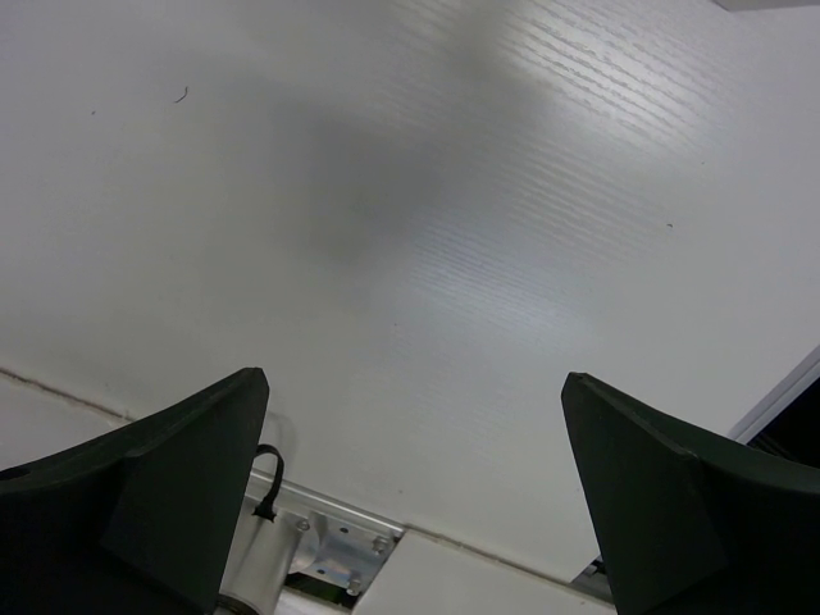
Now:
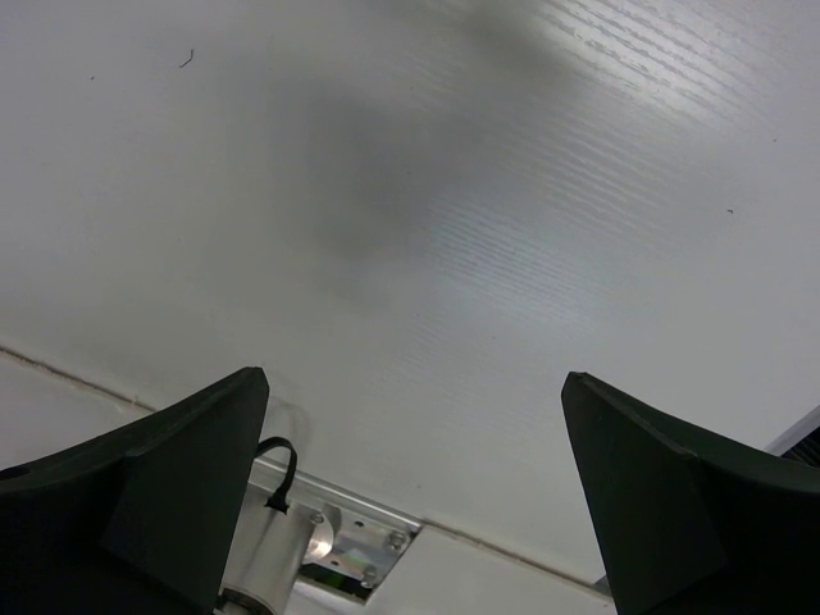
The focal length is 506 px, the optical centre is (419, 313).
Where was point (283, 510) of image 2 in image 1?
[270, 518]
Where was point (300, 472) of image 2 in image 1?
[286, 481]
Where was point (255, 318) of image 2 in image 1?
[243, 332]
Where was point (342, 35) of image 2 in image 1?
[322, 74]
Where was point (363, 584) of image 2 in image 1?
[349, 592]
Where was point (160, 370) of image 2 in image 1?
[151, 385]
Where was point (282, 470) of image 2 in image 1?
[268, 480]
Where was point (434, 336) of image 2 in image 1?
[411, 345]
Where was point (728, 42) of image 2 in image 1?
[657, 81]
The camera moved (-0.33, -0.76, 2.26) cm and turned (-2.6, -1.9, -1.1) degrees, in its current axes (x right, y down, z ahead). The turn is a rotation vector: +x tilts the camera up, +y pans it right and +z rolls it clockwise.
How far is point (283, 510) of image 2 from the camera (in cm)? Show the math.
Same point in image 1: (270, 518)
Lens distortion: small
Without the rotation = (270, 518) rotated by (2.6, 1.9, 1.1) degrees = (287, 487)
Parallax in y = 487 − 510 = -23 px
Pixels from centre = 487 − 313 = 174 px
Depth = (focal length × move down − pixels from centre × move ahead) / parallax = (506 × (-0.76) − 174 × 2.26) / (-23) = (-384.56 − 393.24) / (-23) = -777.8 / (-23) = 33.8 cm
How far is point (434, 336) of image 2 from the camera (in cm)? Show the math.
Same point in image 1: (411, 345)
Lens distortion: small
Without the rotation = (411, 345) rotated by (2.6, 1.9, 1.1) degrees = (427, 322)
Parallax in y = 322 − 336 = -14 px
Pixels from centre = 322 − 313 = 9 px
Depth = (focal length × move down − pixels from centre × move ahead) / parallax = (506 × (-0.76) − 9 × 2.26) / (-14) = (-384.56 − 20.34) / (-14) = -404.9 / (-14) = 28.9 cm
